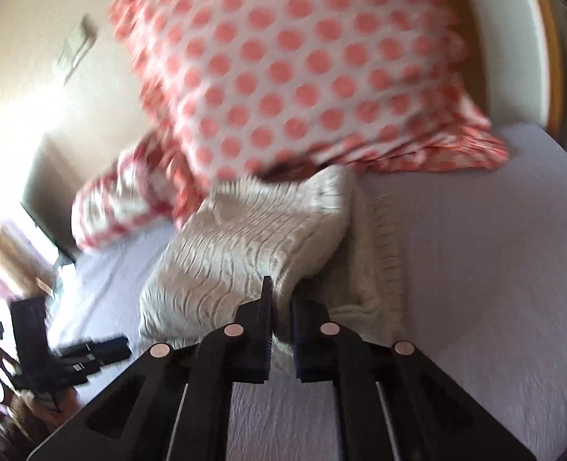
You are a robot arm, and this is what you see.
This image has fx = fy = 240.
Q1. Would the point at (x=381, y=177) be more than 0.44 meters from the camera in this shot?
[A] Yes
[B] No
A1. B

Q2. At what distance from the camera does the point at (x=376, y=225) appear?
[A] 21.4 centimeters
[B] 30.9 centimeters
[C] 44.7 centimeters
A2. A

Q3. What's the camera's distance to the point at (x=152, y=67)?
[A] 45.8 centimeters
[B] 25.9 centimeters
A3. B

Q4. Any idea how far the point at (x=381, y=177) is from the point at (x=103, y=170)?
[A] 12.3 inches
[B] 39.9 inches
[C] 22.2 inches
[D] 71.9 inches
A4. C

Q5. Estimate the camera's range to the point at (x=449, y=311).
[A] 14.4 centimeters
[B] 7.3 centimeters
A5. A

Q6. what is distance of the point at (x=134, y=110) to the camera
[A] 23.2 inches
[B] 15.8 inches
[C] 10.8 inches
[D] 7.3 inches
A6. B

